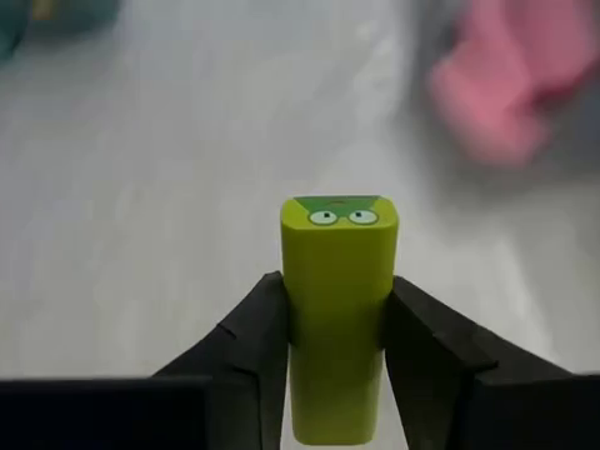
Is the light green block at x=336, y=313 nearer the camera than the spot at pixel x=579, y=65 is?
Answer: Yes
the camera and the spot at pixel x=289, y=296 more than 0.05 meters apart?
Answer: Yes
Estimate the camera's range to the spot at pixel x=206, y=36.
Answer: Approximately 30.4 centimeters
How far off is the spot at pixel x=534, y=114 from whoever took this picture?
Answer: Approximately 20.6 centimeters
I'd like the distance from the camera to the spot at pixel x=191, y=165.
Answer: Approximately 28.0 centimeters
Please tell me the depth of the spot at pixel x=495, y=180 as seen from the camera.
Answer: Approximately 22.6 centimeters
